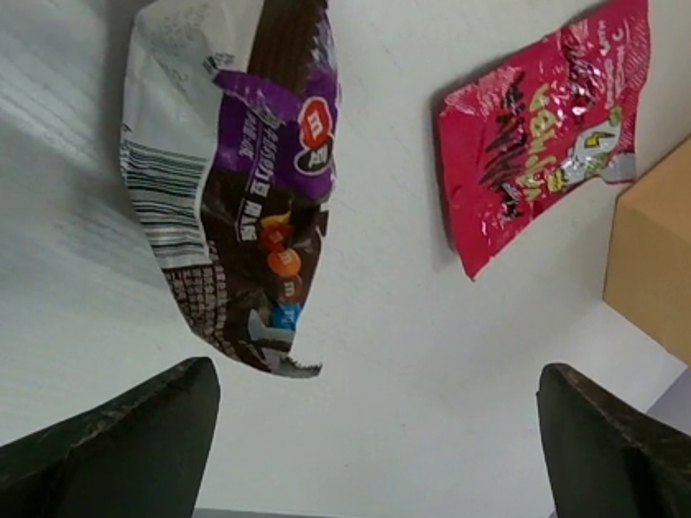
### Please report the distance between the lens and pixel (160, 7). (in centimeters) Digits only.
12.9

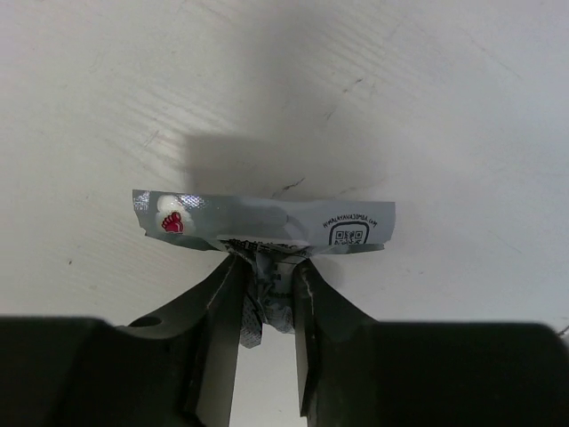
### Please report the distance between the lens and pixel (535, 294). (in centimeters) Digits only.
17.0

